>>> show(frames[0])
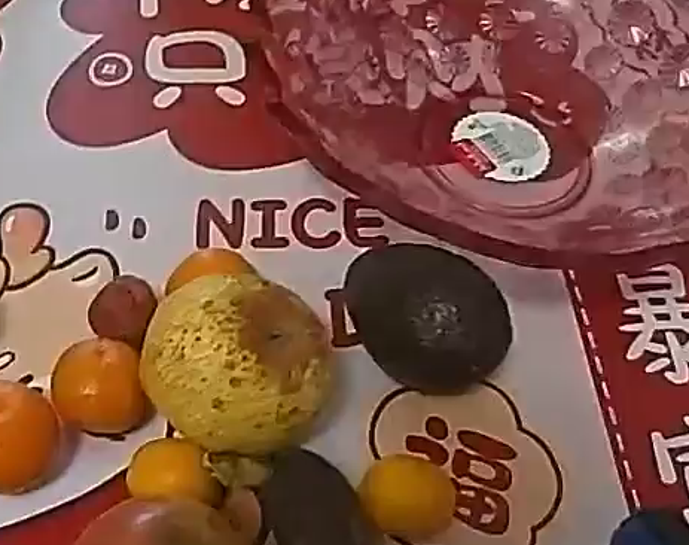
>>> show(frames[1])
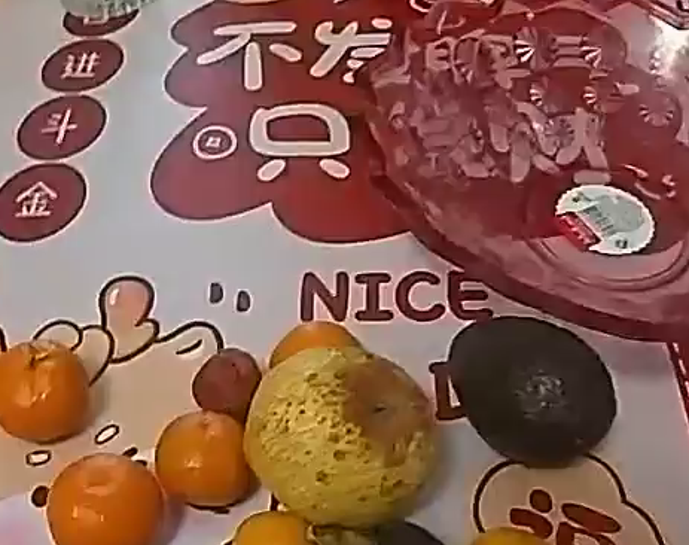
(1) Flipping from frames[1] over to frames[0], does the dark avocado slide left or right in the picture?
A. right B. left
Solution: B
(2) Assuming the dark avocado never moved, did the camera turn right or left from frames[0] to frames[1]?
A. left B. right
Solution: A
